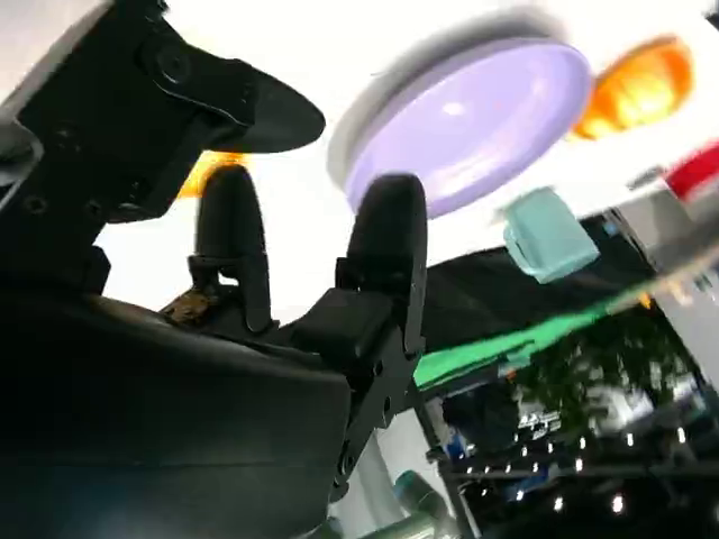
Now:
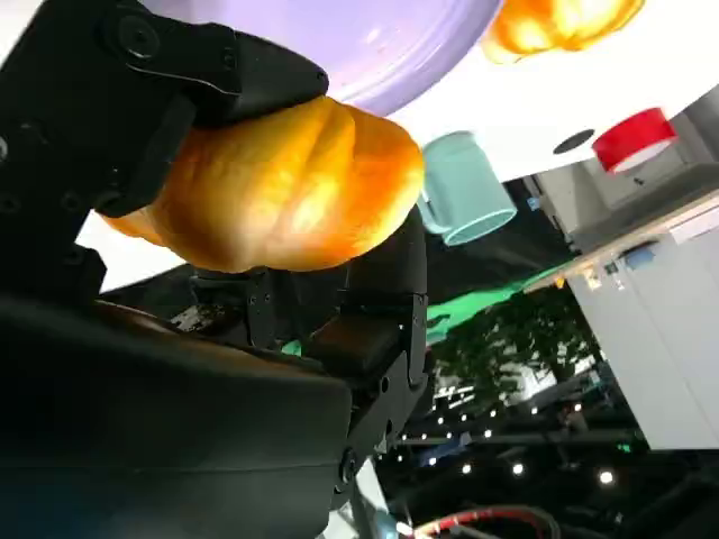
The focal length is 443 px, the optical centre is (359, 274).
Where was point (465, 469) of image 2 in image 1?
[557, 505]
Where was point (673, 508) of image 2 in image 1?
out of view
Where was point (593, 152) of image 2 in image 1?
[666, 183]
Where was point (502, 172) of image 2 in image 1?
[580, 211]
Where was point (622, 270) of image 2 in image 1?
[715, 283]
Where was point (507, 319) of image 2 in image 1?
[590, 342]
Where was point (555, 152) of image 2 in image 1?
[628, 189]
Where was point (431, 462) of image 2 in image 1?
[518, 496]
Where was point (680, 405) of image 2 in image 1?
out of view
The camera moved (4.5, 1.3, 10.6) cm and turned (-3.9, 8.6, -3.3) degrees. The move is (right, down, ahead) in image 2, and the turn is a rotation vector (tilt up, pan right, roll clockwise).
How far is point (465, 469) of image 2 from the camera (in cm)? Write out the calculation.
Same point in image 1: (557, 505)
Lens distortion: small
Corrected for the turn = (557, 505) rotated by (3.9, -8.6, 3.3) degrees = (465, 466)
Parallax in y = 466 - 469 = -3 px, too small to triangulate
Depth ≈ 409.3 cm
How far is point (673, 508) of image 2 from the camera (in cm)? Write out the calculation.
Same point in image 1: out of view, so can't triangulate
Depth ≈ 291.9 cm
